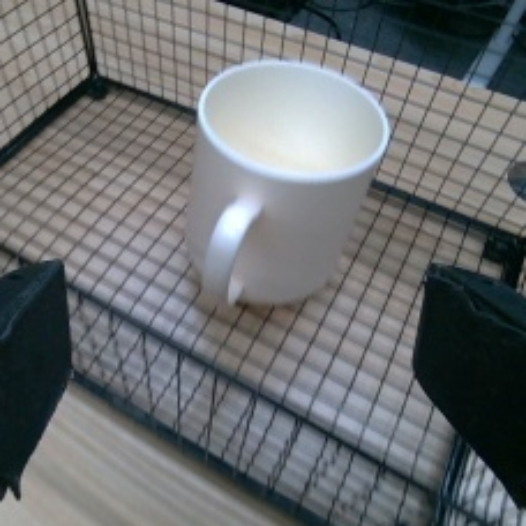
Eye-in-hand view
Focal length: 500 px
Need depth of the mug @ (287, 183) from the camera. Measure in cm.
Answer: 18.9 cm
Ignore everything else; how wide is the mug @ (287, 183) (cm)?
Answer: 7.4 cm
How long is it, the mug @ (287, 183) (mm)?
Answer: 115 mm
